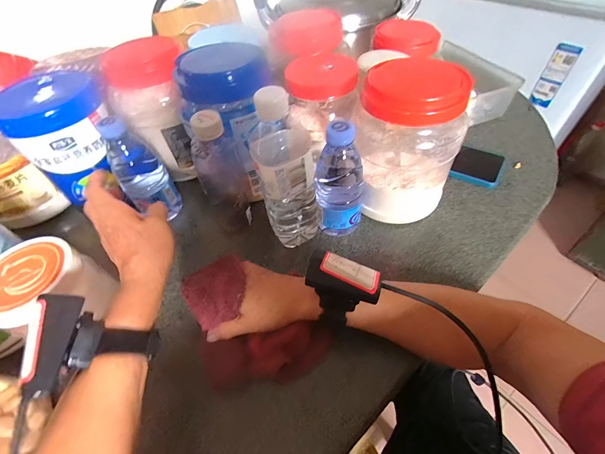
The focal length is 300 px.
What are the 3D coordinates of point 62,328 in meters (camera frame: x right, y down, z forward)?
(-0.180, 0.076, 0.222)

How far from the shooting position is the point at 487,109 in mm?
538

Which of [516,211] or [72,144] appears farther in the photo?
[516,211]

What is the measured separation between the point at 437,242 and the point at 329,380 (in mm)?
230

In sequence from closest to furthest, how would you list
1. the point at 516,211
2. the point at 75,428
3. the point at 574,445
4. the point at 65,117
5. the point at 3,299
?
1. the point at 75,428
2. the point at 574,445
3. the point at 3,299
4. the point at 65,117
5. the point at 516,211

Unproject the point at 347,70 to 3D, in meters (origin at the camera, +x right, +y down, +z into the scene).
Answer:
(0.063, -0.215, 0.408)

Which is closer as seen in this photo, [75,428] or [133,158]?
[75,428]

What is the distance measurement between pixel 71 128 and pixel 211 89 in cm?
18.3

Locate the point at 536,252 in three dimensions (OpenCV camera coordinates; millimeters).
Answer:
(1002, 109, 1268)

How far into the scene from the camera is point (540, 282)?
1.320 metres

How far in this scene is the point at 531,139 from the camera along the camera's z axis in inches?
20.57

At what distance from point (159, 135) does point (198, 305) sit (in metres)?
0.286

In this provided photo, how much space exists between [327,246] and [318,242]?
0.015 metres

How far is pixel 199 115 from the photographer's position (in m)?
0.316

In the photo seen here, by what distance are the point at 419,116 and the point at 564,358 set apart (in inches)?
10.03

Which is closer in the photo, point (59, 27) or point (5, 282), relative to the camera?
point (5, 282)

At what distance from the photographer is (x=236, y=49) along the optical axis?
0.361 m

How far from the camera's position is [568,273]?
4.122 ft

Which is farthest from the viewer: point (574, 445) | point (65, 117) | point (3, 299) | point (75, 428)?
point (65, 117)

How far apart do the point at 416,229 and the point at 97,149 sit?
0.457 meters

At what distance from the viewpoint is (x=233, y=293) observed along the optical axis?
1.003 feet

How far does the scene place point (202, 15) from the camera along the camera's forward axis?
102.0 cm

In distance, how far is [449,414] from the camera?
491 millimetres
